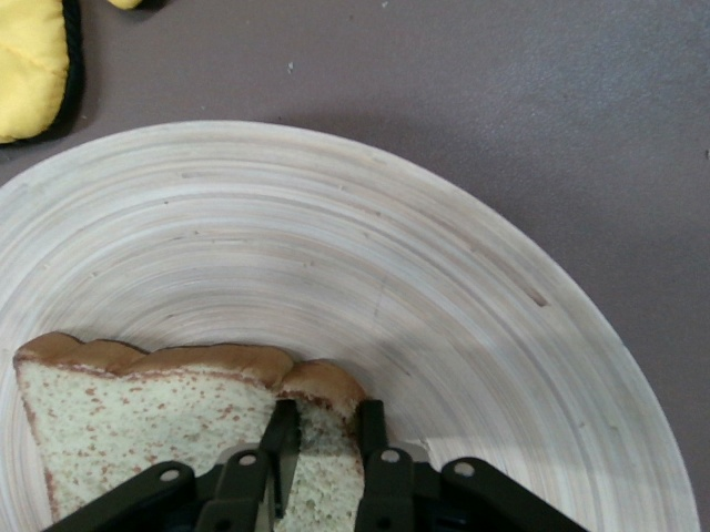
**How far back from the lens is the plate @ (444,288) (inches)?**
5.5

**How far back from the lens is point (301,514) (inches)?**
6.3

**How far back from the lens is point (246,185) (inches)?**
5.4

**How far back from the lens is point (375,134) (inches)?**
6.3

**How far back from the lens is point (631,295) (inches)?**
6.1

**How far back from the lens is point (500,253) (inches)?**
5.0

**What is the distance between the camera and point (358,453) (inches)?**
5.9

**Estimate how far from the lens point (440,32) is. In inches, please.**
5.9

